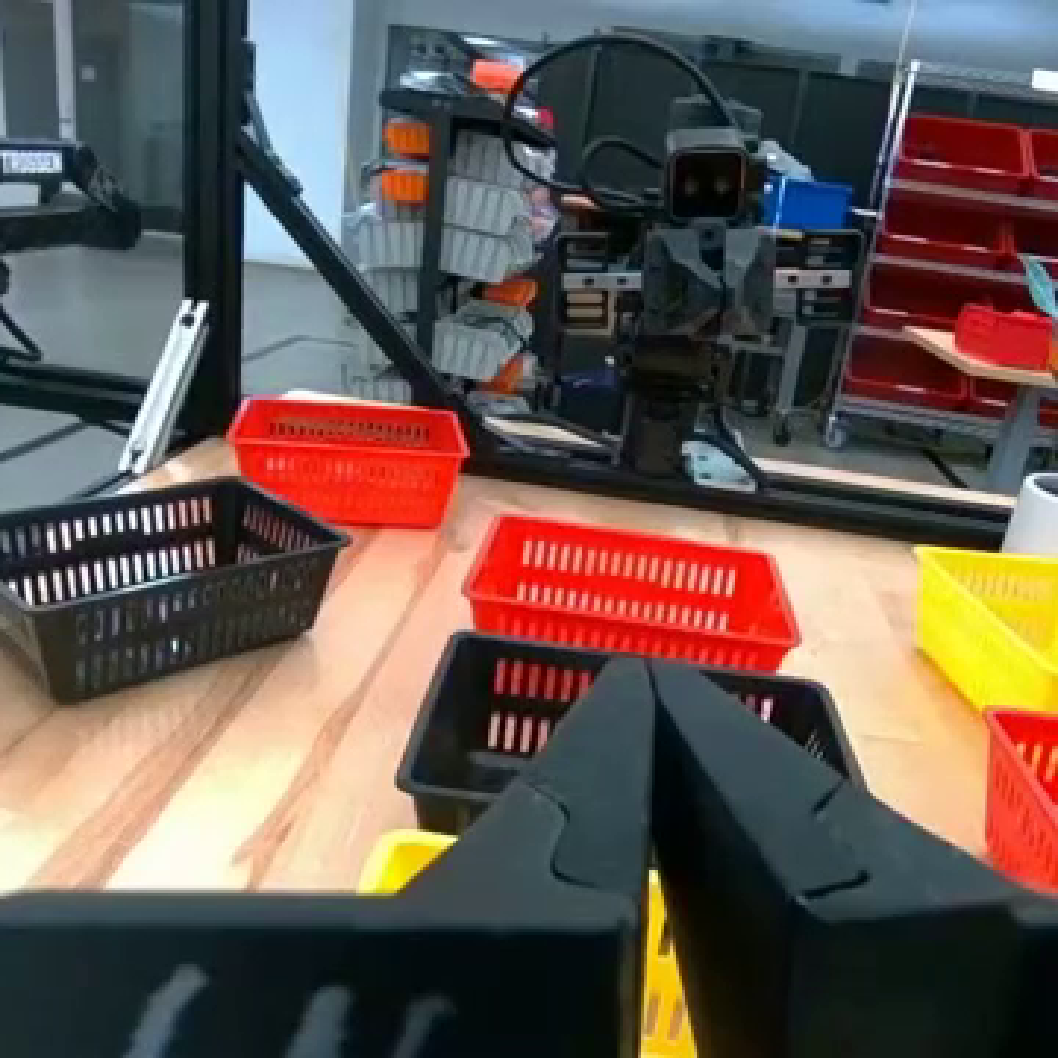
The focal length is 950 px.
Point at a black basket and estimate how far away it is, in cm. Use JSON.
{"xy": [107, 618], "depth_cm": 38.9}
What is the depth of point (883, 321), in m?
4.290
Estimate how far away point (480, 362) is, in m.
2.939
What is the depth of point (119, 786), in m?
0.353
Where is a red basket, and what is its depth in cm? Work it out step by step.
Pixel: (360, 459)
Edge pixels: (240, 457), (460, 470)
Apparent size = √((460 − 240)² + (470 − 457)²) = 220 px
Actual size ≈ 13.7 cm
Distance from the camera = focal length × actual size ÷ apparent size = 950 × 13.7 ÷ 220 = 59.2 cm
